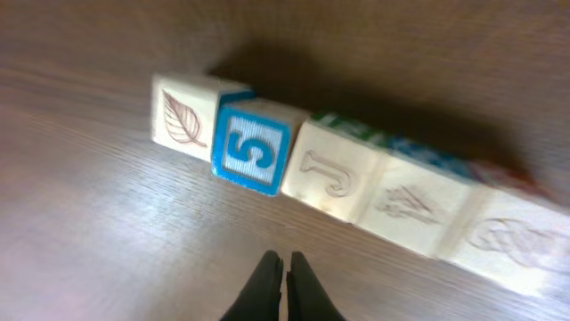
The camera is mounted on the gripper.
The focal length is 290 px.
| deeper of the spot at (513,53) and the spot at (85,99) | The spot at (85,99) |
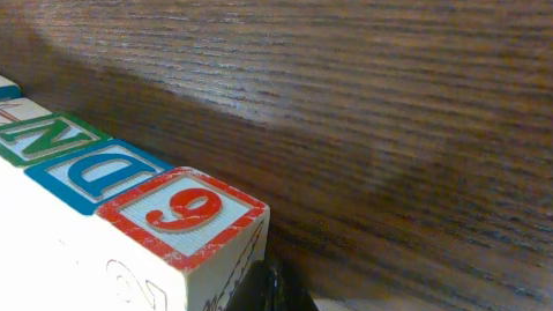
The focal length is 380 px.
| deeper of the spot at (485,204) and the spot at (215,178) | The spot at (215,178) |
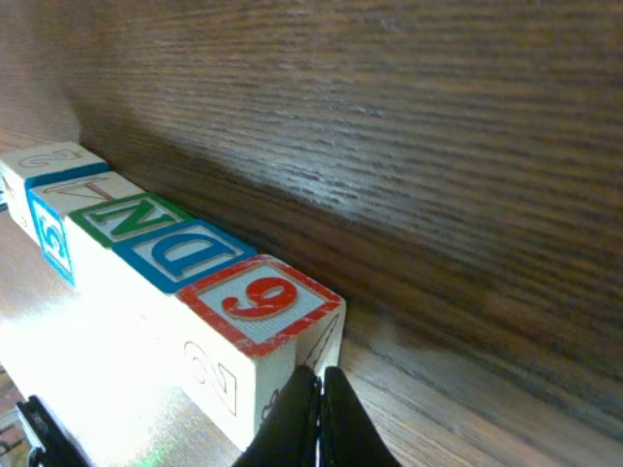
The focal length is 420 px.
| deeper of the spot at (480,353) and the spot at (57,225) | The spot at (57,225) |
